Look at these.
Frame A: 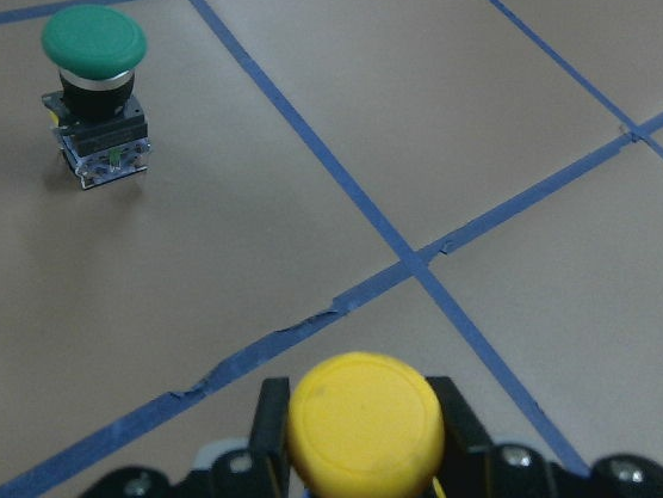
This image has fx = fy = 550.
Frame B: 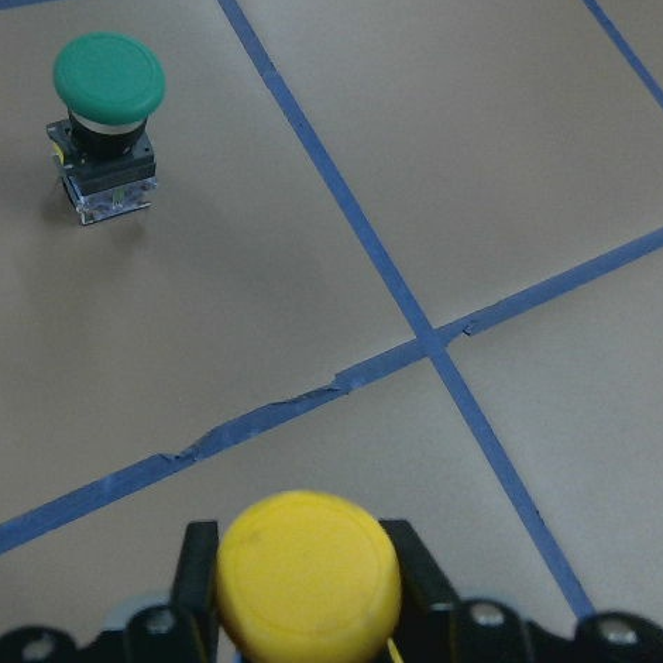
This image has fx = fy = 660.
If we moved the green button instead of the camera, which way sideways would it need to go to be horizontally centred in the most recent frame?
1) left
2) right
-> 2) right
